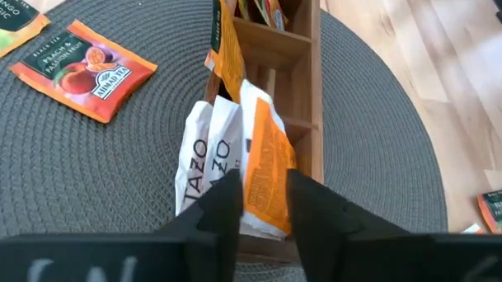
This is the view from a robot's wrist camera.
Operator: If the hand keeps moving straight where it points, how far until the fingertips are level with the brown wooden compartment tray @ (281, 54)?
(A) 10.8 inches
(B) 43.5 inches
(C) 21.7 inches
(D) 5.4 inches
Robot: (D)
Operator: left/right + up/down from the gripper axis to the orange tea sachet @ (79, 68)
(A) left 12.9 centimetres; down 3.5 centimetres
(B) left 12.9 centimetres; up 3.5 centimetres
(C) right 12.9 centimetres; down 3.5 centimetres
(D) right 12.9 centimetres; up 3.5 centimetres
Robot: (B)
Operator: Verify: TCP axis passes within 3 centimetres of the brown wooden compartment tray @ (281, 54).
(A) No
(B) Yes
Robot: (A)
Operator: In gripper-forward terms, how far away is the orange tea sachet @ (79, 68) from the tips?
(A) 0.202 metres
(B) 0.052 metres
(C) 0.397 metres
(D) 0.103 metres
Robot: (D)
